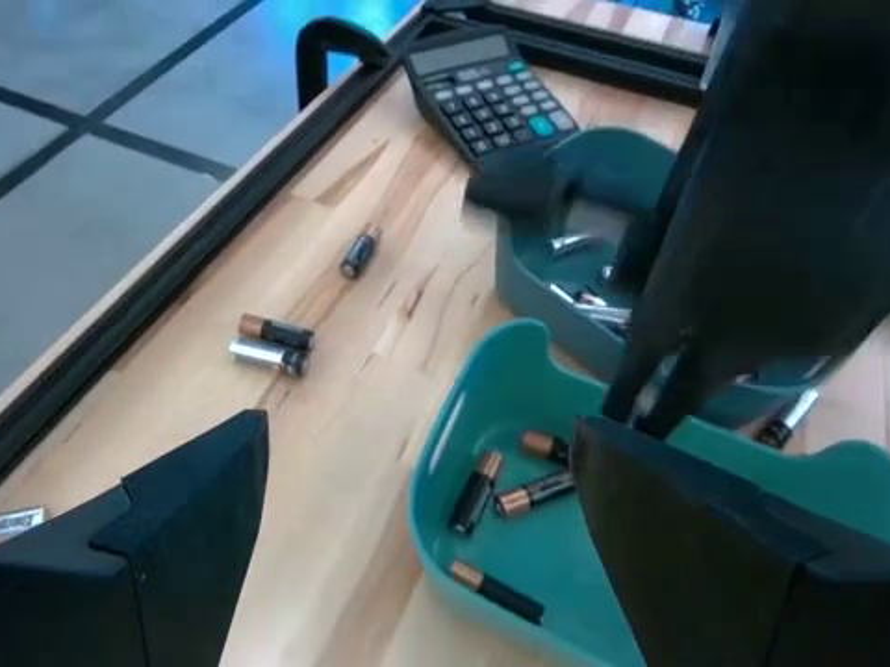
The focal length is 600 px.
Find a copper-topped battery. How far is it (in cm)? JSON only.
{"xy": [473, 497], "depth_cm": 31.6}
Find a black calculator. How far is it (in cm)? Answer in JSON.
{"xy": [483, 99], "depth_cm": 53.5}
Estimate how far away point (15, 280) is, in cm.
156.6
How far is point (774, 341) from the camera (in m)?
0.171
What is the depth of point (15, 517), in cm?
30.7
